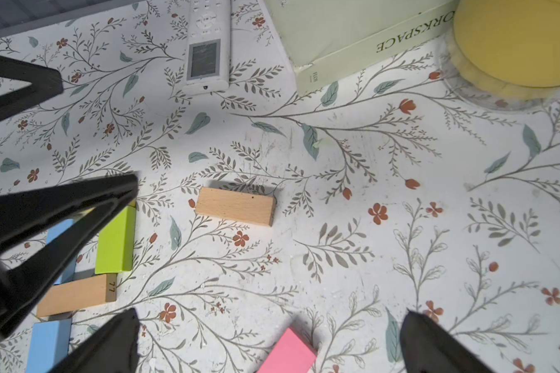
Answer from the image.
To be level with the white remote at (209, 13), the gripper must still advance 13 inches.
The horizontal and vertical correction to target the white remote at (209, 13) is 3 inches to the left and 4 inches up.
To line up with the plain tan block at (223, 204), the gripper must shift left.
Along the gripper's pointing direction, the plain tan block at (223, 204) lies ahead of the fingertips by 6 inches.
